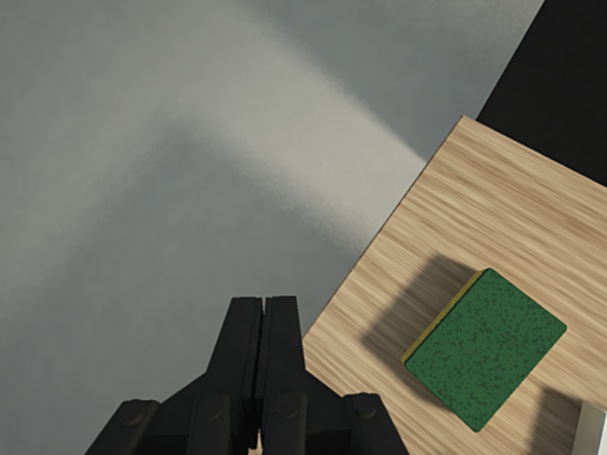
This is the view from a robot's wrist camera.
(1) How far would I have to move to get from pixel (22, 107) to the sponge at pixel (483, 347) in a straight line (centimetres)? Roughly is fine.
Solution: Looks like 190 cm.
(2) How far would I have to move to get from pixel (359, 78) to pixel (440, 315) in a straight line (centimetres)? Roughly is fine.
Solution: Looks like 109 cm.
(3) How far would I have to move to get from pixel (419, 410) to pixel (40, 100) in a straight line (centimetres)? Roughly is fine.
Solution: Looks like 182 cm.
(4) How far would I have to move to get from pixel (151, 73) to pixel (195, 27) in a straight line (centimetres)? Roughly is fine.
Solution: Looks like 26 cm.
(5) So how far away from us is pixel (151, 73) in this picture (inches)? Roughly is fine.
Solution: I'd estimate 54 in.
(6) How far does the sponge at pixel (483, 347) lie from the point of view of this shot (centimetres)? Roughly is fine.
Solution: About 25 cm from the camera.
